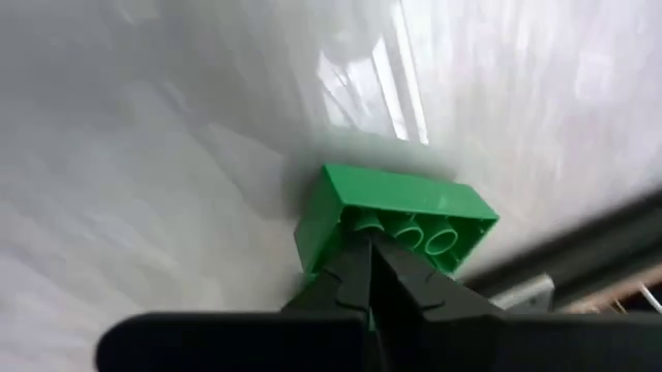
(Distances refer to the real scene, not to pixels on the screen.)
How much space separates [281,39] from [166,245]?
0.077 m

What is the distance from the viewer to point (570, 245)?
0.637 ft

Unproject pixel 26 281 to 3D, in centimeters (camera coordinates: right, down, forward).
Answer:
(-9.5, 3.0, 10.5)

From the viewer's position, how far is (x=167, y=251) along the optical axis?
0.374 ft

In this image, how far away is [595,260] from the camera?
0.646 ft

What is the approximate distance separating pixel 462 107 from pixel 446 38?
0.026 meters

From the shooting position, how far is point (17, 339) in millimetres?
119

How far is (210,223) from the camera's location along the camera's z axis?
112 millimetres

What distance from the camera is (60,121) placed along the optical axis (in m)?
0.079

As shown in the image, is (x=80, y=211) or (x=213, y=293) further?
(x=213, y=293)

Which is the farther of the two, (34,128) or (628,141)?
(628,141)

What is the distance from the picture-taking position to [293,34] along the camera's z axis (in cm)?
8.2

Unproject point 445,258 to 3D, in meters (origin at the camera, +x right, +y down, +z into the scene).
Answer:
(0.044, 0.027, 0.128)

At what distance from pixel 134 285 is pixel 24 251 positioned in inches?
1.33

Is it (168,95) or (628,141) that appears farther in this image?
(628,141)

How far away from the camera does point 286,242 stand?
128 millimetres

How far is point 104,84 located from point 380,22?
0.223 ft

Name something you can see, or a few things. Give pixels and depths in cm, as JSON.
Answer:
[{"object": "green block", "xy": [398, 219], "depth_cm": 10.8}]
